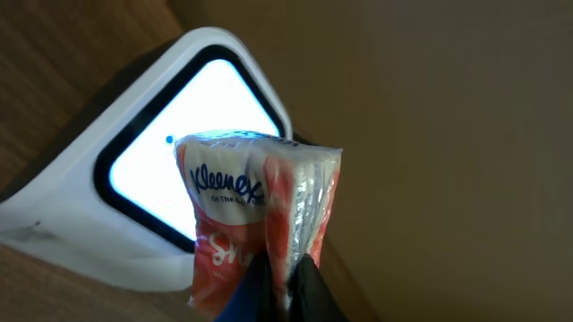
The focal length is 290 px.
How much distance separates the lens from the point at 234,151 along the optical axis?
0.09 metres

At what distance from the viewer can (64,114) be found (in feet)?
0.51

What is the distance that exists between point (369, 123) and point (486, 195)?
12.5 cm

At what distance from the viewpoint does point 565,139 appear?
19.5 cm

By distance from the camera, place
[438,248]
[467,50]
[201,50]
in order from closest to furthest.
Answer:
[201,50] < [467,50] < [438,248]

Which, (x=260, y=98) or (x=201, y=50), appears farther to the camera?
(x=260, y=98)

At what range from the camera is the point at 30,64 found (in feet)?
0.48

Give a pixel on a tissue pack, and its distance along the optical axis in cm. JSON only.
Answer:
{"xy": [260, 206], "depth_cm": 8.6}

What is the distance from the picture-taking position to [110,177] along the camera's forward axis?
0.356 ft

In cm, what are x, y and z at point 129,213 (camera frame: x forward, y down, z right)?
(11.6, 2.1, -6.2)

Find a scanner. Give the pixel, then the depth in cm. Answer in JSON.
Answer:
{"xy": [135, 170], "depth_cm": 11.4}

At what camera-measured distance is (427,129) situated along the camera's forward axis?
0.746 feet

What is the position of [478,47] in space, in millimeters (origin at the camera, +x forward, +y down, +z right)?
(173, -67, 117)

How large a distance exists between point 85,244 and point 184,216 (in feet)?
0.13

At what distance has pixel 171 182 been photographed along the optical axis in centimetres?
12.5

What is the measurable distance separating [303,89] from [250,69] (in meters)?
0.10

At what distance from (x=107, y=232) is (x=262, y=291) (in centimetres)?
7.7

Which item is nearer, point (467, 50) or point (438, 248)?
point (467, 50)

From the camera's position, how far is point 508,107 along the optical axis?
0.632 ft
